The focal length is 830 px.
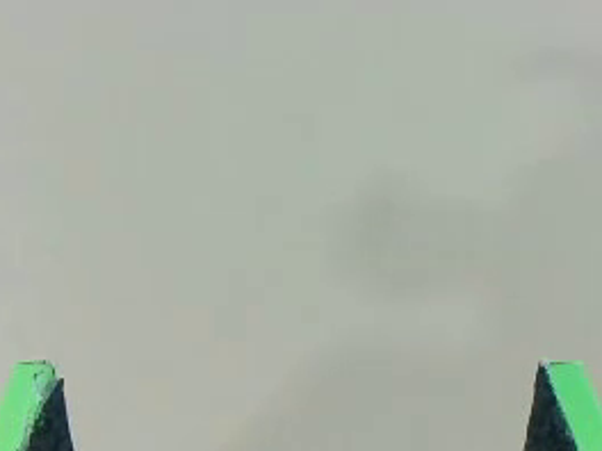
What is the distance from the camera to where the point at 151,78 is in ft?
1.25

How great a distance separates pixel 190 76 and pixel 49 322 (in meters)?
0.13

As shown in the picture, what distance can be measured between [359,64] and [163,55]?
0.10 meters

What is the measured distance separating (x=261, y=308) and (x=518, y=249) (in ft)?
0.44

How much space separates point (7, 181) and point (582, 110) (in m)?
0.30

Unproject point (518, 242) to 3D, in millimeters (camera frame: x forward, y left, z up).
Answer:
(413, -112, -9)

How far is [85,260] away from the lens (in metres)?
0.38

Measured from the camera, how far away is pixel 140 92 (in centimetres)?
38.0

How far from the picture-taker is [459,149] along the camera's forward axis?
408 mm

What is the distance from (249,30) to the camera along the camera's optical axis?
389 millimetres

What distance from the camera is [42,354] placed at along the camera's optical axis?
1.217 feet

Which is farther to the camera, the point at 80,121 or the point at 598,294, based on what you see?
the point at 598,294

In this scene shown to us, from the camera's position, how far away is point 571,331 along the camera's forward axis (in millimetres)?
419

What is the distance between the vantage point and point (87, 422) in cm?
37.4

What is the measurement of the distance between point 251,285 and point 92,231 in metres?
0.08

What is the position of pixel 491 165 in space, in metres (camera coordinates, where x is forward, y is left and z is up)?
(0.411, -0.097, 0.030)

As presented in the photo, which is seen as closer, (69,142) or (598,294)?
(69,142)

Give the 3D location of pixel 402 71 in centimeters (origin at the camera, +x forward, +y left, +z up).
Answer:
(40.3, -5.0, 7.7)

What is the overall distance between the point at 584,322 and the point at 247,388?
181 millimetres

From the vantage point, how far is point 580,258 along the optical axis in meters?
0.42
